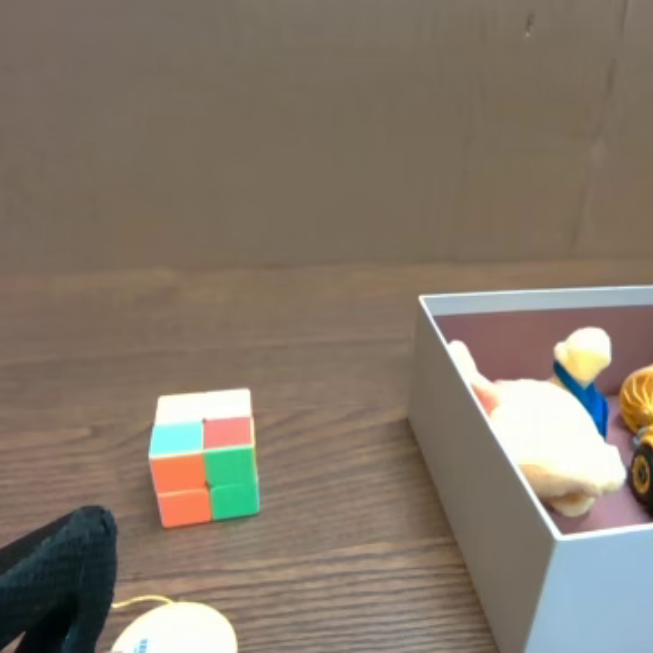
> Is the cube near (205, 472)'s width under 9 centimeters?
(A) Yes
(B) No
(A)
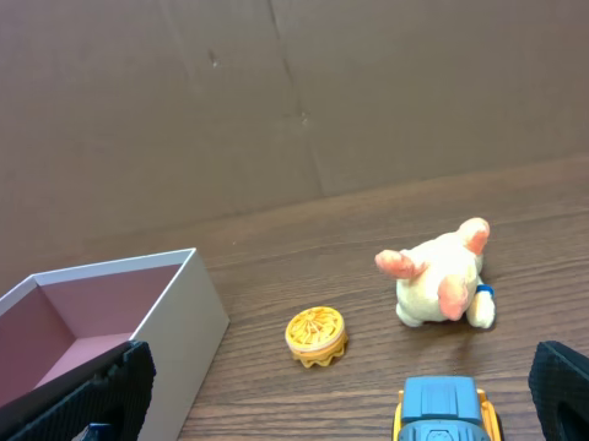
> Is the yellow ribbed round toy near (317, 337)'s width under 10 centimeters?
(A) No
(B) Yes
(B)
